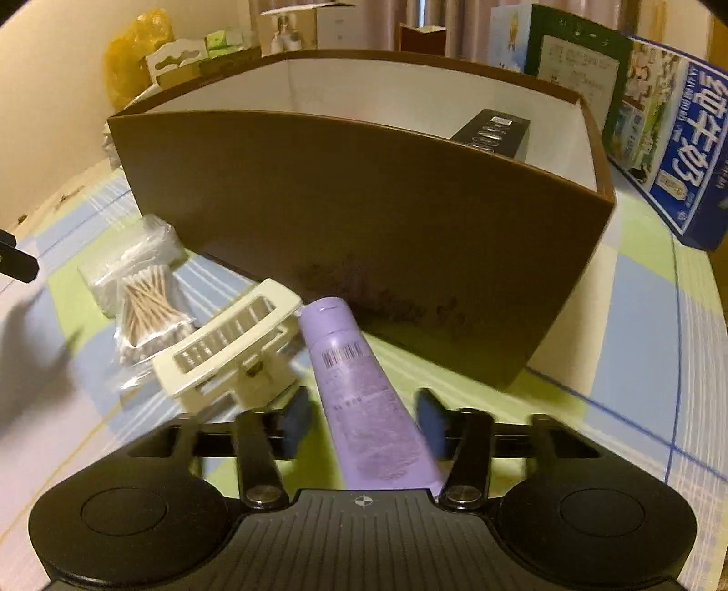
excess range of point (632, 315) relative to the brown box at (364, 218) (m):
0.061
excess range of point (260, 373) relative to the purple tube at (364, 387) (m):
0.030
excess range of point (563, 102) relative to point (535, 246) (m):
0.120
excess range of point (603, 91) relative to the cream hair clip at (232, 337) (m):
0.074
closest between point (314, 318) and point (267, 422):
point (267, 422)
